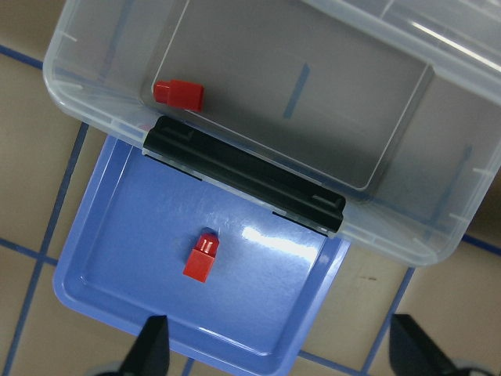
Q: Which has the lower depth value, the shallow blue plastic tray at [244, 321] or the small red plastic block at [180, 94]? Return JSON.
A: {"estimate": "small red plastic block"}
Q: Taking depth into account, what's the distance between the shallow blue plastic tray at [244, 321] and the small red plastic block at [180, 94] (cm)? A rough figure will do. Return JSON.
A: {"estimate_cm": 31}
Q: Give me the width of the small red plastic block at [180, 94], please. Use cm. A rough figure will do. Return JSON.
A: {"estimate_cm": 3}
